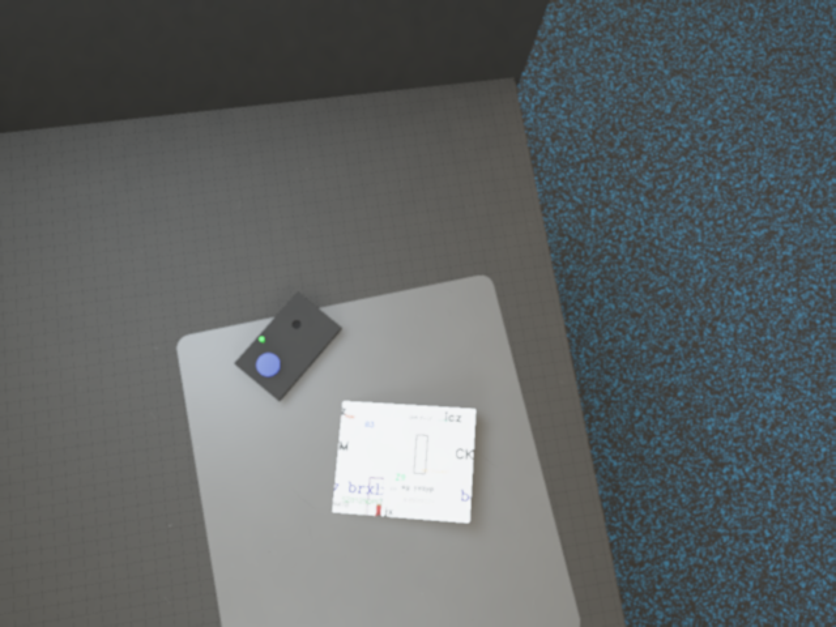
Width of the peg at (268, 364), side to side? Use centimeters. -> 2.9 cm
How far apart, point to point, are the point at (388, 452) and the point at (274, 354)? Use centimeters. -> 19.4 cm
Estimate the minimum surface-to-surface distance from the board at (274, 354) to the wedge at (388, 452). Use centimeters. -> 6.3 cm
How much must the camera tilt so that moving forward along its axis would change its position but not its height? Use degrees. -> 76 deg
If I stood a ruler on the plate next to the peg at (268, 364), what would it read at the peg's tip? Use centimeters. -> 0.7 cm
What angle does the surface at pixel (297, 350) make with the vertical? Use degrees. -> 90 deg
